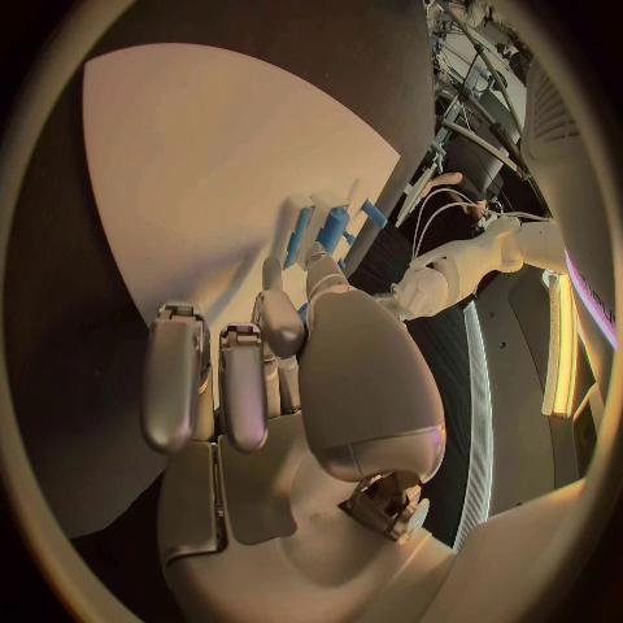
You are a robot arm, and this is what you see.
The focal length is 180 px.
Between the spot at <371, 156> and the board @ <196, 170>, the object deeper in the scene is the spot at <371, 156>.
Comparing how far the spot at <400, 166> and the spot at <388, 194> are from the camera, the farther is the spot at <388, 194>.
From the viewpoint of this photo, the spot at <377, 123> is 14 cm away.
